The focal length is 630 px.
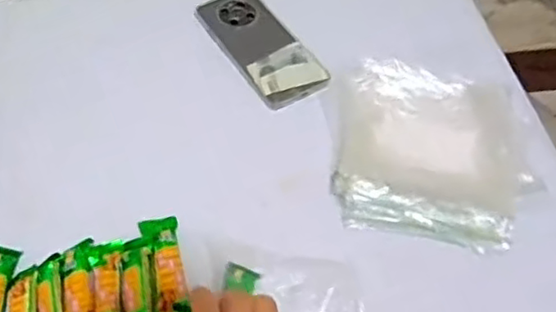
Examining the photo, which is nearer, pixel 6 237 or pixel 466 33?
pixel 6 237

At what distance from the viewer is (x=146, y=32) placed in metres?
0.68

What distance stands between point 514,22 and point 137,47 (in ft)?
2.50

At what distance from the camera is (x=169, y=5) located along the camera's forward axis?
2.277 feet

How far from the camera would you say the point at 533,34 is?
1191mm

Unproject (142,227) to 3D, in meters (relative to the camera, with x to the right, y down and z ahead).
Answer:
(-0.118, 0.062, 0.544)

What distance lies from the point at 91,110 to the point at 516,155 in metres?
0.41

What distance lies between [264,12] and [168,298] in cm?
34.4

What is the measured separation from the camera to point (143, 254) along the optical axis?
0.52 m

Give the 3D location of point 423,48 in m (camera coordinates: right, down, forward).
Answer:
(0.147, -0.111, 0.672)

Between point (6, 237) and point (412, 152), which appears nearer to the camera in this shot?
point (6, 237)

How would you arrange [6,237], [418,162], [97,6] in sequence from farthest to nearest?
[97,6], [418,162], [6,237]

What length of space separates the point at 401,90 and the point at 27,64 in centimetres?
38.7

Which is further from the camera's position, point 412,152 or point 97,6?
point 97,6

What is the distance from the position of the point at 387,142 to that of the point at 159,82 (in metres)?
0.24

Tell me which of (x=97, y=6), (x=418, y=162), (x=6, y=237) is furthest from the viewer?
(x=97, y=6)

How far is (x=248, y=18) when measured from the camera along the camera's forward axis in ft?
2.27

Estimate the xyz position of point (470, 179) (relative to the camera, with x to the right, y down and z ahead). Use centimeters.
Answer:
(17.0, 2.0, 60.1)

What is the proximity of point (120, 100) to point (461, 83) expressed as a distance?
0.34 meters

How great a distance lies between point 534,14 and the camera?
3.778 ft

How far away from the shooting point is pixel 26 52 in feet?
2.11

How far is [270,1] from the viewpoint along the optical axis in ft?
2.33

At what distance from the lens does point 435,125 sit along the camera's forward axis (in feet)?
2.08
